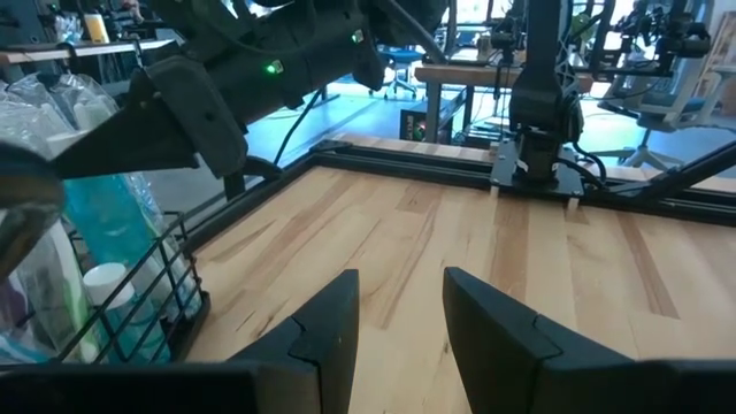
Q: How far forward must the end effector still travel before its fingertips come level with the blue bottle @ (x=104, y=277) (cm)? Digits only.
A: 10.0
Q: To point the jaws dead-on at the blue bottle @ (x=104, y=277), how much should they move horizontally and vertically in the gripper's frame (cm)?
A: 17.3 left, 6.0 down
